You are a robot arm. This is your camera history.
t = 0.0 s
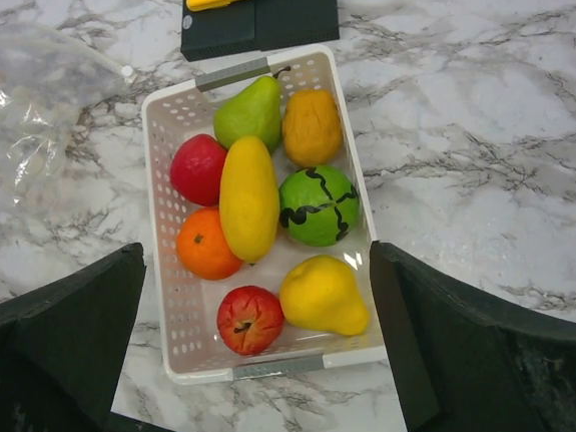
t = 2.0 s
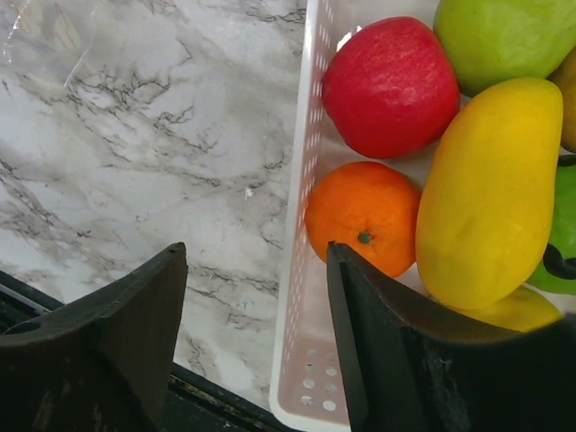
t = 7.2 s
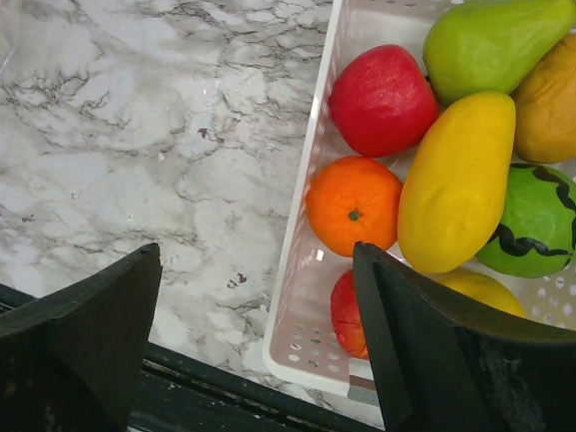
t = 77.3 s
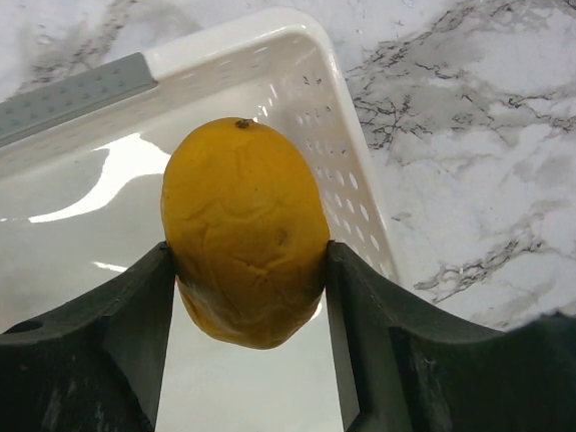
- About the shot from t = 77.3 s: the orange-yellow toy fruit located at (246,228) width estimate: 5 cm
